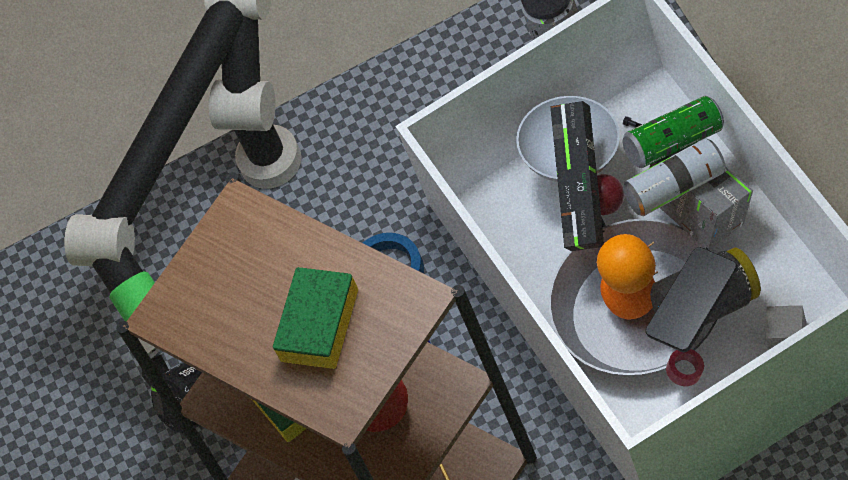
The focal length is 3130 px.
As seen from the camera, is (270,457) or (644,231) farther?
(644,231)

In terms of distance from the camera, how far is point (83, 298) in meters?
4.494

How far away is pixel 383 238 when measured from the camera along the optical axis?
14.456 ft

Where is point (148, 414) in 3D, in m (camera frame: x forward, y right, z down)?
(4.378, -0.385, 0.244)

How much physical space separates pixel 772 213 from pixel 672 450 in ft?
1.513

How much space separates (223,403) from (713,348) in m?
0.675

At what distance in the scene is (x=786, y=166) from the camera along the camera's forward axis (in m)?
4.103

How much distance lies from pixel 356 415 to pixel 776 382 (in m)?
0.598

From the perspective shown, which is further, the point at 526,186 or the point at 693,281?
the point at 526,186

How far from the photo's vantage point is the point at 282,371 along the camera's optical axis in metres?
3.806

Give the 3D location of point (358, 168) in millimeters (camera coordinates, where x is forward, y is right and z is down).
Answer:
(4501, -94, -103)

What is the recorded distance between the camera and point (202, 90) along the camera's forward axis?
4320mm

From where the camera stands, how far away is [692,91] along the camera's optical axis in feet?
14.374

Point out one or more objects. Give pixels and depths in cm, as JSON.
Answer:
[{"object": "phone", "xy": [691, 299], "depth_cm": 410.3}, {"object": "sponge", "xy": [315, 317], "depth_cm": 378.8}]

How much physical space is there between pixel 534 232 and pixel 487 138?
147mm

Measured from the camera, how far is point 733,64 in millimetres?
5238

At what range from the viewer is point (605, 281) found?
13.699 ft
